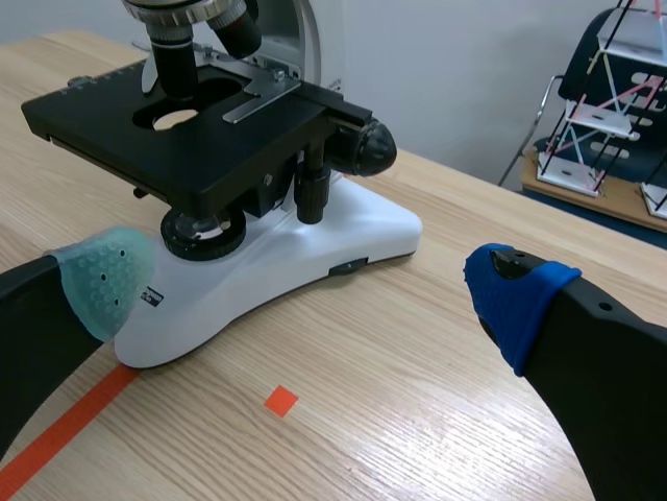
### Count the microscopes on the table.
One microscope

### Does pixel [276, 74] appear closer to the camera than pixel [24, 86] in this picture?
Yes.

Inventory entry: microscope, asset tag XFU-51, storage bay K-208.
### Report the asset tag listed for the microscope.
The microscope's asset tag is XFU-51.

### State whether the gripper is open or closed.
Open

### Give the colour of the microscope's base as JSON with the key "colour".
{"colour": "white"}

